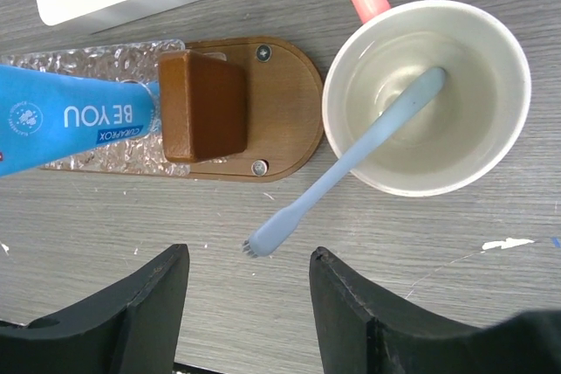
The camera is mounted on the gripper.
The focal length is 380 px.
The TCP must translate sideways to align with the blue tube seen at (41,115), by 0.088m left.
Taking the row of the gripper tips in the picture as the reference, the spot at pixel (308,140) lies above it.
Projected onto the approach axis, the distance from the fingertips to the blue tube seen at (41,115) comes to 0.051m.
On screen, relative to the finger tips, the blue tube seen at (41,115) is higher.
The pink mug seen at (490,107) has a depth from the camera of 0.171m.
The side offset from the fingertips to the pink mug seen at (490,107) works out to 0.111m right.
